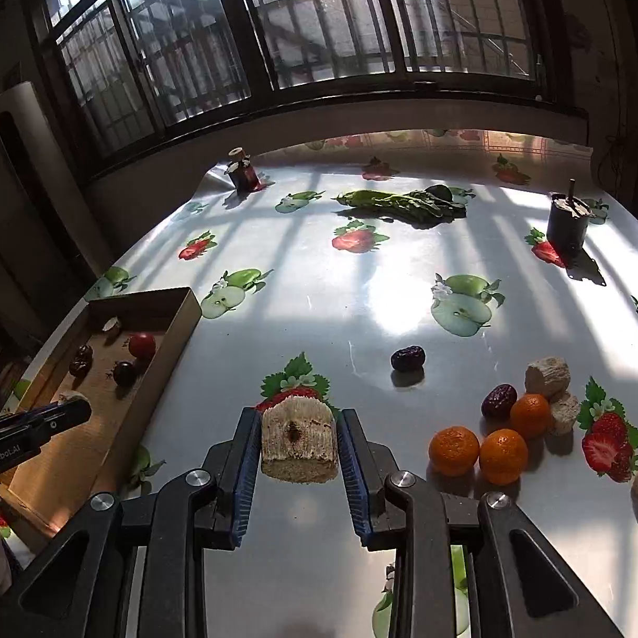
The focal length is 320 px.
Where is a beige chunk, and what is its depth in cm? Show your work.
Position in the image: (299, 428)
Endpoints: (261, 438), (335, 439)
Size in the image = √((335 - 261)² + (439 - 438)²) = 74 px
Real size ≈ 2.4 cm
Depth = focal length × real size / size in the image = 320 × 2.4 / 74 = 10.4 cm
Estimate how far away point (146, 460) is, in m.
0.24
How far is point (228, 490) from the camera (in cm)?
7.2
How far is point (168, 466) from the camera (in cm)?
23.1
